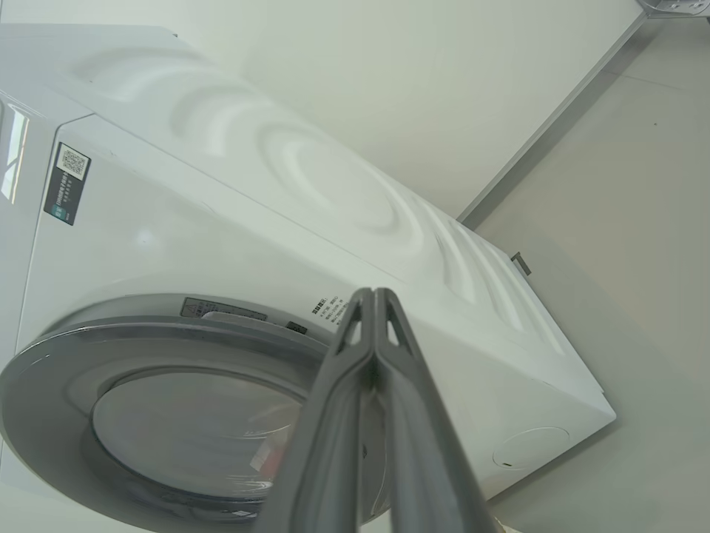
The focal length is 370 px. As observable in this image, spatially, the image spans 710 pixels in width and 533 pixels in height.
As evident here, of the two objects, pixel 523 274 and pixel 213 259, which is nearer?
pixel 213 259

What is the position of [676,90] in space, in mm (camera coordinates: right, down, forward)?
(539, -296, 602)

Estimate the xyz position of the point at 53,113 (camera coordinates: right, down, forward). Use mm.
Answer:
(-222, -112, 272)

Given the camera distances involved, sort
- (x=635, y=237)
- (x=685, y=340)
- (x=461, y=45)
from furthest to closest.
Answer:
(x=461, y=45) > (x=635, y=237) > (x=685, y=340)

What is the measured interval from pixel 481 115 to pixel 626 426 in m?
0.64

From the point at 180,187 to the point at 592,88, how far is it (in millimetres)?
887

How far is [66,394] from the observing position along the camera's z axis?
0.37 m

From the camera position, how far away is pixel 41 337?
1.048 feet

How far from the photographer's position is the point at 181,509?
505 millimetres

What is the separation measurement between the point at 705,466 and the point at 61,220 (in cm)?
65.6

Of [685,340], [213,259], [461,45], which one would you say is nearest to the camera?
[213,259]

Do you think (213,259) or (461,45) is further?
(461,45)

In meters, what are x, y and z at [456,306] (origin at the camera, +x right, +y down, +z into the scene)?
(0.114, 0.044, 0.404)

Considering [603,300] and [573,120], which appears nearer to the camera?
[603,300]

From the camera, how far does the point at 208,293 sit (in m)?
0.33

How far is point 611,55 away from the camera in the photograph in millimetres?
738

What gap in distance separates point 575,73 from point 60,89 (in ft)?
2.82

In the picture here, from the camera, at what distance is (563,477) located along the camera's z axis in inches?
19.07

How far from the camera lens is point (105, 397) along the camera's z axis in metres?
0.40

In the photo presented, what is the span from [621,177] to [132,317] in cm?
76.4

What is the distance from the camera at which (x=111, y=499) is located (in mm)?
475

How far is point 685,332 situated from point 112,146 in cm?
63.3

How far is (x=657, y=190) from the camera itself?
55.3 cm
